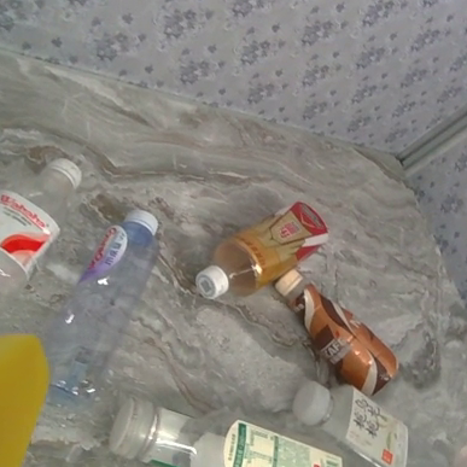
Which is closer to the manipulator's fingertips, the white bottle cap near (311, 400) or the bluish bottle? Tell me briefly. The bluish bottle is the nearer one.
